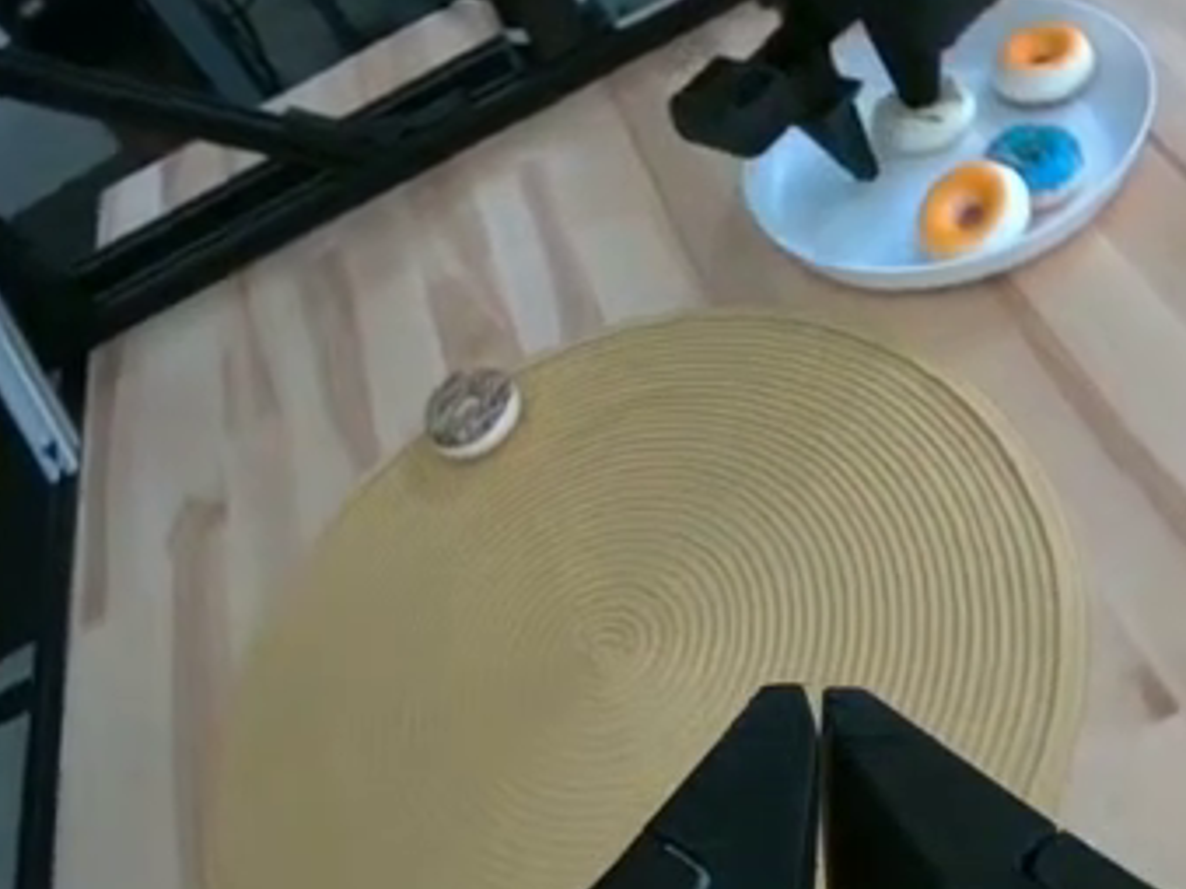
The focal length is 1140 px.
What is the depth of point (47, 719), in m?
0.55
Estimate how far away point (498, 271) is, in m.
0.63
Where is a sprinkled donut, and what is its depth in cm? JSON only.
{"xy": [977, 211], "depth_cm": 49.8}
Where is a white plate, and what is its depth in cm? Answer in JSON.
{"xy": [837, 222], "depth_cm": 55.2}
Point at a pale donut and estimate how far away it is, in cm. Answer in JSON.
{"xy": [1047, 57], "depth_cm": 55.3}
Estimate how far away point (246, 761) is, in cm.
49.5
